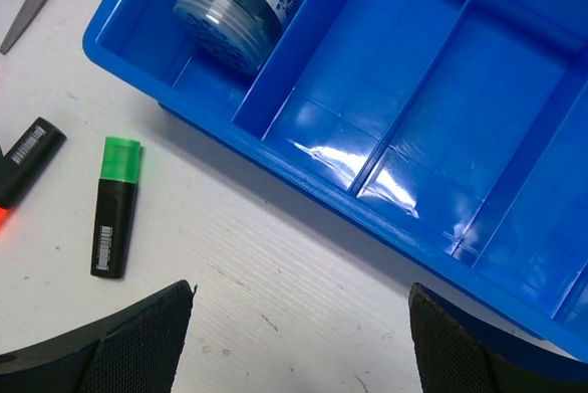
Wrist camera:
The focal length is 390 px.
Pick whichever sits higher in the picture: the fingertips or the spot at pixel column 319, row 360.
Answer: The fingertips.
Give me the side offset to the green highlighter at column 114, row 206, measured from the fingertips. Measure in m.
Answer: Left by 0.143m.
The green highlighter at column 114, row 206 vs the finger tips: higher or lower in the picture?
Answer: Higher.
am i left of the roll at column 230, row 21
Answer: No.
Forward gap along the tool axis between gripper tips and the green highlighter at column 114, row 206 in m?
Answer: 0.124m.
